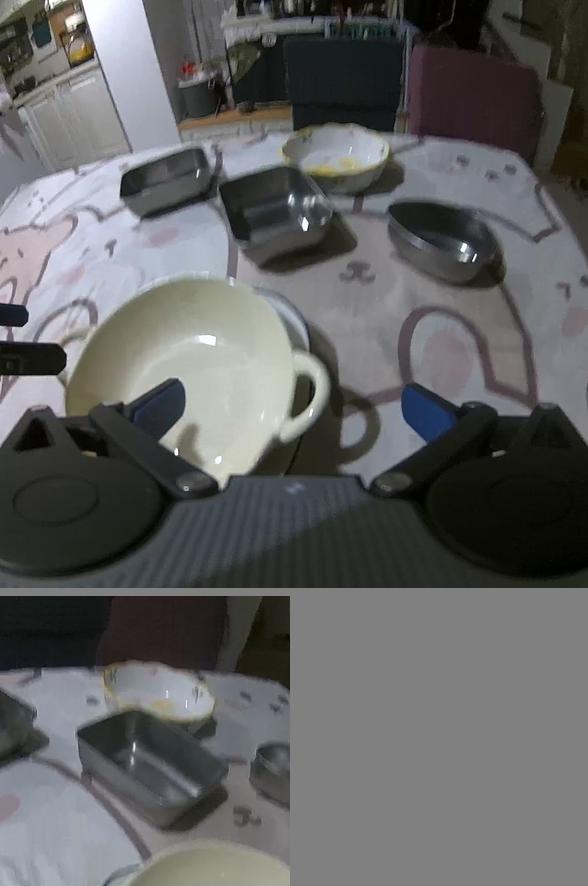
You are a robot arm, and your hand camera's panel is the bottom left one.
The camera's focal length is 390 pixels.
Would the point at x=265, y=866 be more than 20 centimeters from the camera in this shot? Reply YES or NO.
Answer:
YES
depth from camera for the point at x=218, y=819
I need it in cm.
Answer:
40 centimeters
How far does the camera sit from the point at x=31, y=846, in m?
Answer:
0.31 meters
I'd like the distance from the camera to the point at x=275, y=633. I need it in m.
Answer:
3.16 meters
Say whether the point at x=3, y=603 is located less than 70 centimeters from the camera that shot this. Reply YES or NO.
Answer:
NO
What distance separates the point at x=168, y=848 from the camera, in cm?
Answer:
35 centimeters
